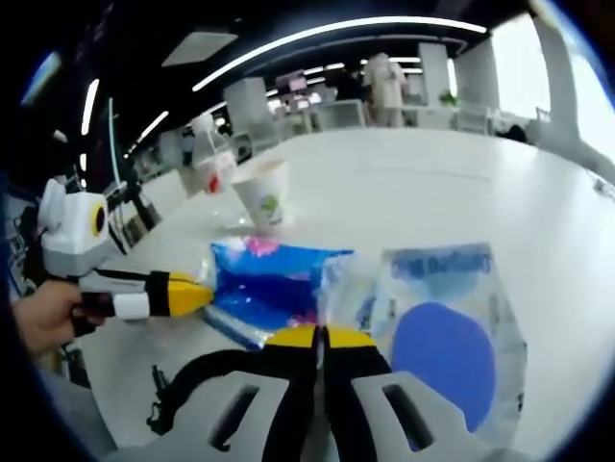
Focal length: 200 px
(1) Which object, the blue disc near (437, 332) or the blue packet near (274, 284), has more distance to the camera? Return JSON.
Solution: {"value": "blue packet"}
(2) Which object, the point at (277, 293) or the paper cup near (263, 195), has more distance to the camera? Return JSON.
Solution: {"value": "paper cup near (263, 195)"}
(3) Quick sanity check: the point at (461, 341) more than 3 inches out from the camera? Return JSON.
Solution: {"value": true}
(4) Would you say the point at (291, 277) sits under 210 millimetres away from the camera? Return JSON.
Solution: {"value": true}
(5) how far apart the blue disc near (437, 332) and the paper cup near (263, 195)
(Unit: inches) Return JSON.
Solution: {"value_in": 8.4}
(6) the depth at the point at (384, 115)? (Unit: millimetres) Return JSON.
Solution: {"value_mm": 2070}
